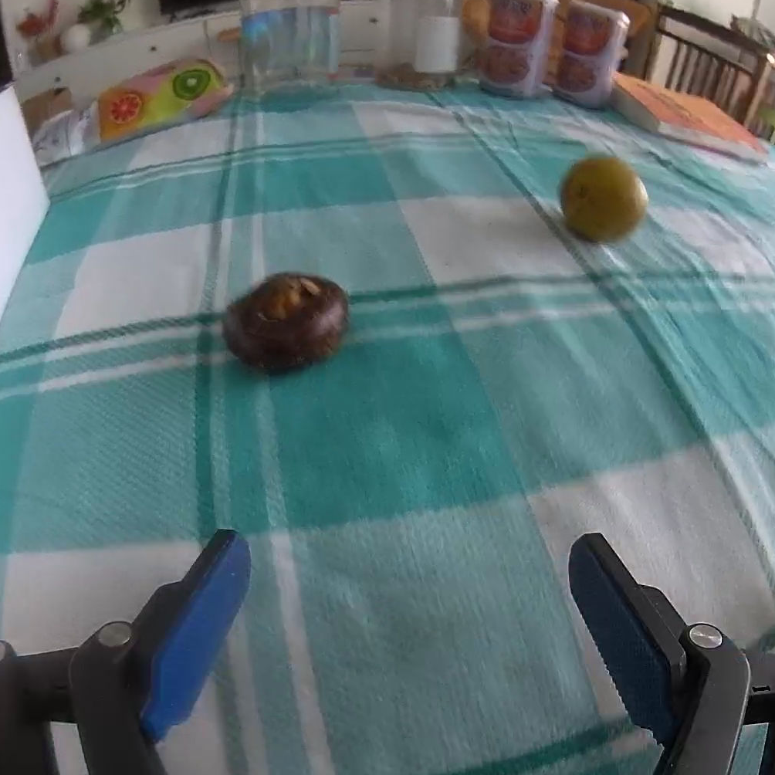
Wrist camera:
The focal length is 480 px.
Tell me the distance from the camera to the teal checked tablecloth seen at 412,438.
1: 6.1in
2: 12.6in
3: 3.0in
1: 6.1in
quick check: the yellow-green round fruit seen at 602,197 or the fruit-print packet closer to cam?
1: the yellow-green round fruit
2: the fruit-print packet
1: the yellow-green round fruit
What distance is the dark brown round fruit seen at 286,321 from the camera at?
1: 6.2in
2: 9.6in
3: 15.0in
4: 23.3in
1: 6.2in
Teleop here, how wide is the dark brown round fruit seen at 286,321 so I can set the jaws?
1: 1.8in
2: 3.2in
1: 1.8in
